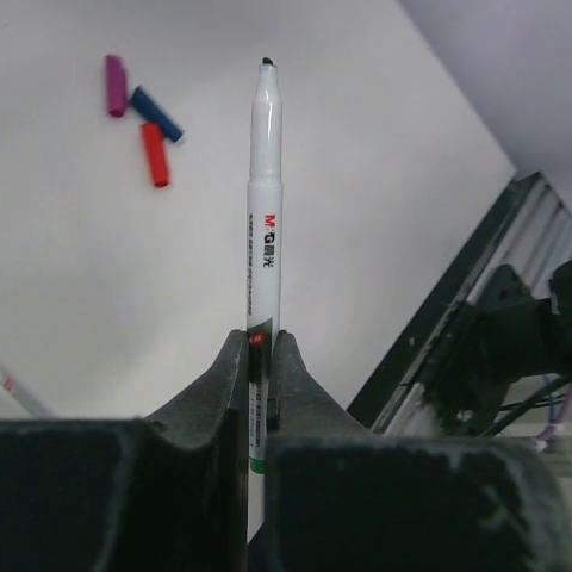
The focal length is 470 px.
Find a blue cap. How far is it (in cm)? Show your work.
Pixel: (159, 113)
Opposite edges: (132, 93), (179, 140)
Size in the image = sqrt((179 - 132)**2 + (140 - 93)**2) = 66 px
Physical size ~ 4.2 cm
Distance from the camera = focal length * physical size / size in the image = 470 * 4.2 / 66 = 29.9 cm
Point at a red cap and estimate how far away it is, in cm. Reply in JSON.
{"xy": [155, 155], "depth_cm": 30.1}
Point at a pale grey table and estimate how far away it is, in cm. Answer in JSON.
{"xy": [25, 261], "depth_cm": 24.9}
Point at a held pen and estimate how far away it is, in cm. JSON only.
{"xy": [265, 203], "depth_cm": 12.4}
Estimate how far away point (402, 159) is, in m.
0.457
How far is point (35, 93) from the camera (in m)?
0.279
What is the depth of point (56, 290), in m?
0.254
